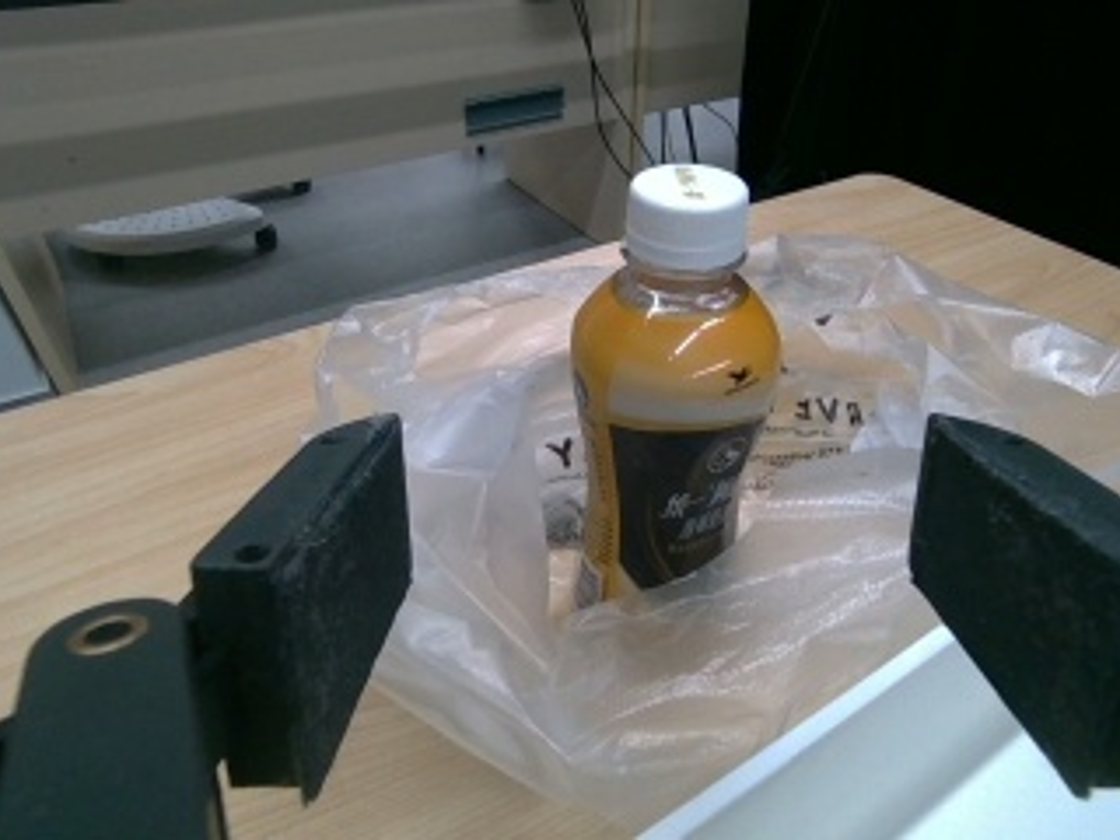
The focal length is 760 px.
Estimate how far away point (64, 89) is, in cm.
108.5
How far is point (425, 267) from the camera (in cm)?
175.2
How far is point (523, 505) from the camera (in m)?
0.24
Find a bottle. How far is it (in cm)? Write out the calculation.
Position in the image: (677, 341)
Edge pixels: (576, 388), (775, 382)
Apparent size = sqrt((775 - 576)^2 + (388 - 382)^2) = 199 px
Real size: about 5.3 cm
Distance from the camera = focal length * real size / apparent size = 760 * 5.3 / 199 = 20.2 cm
